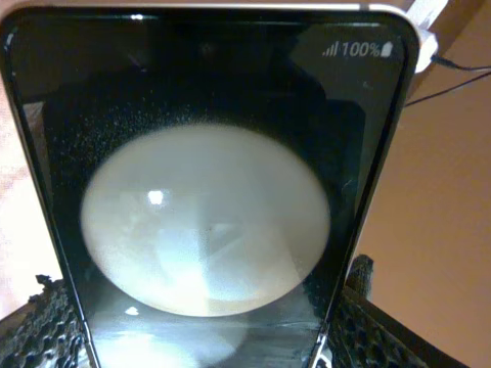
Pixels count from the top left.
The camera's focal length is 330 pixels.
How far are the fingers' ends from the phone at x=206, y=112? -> 5.7cm.
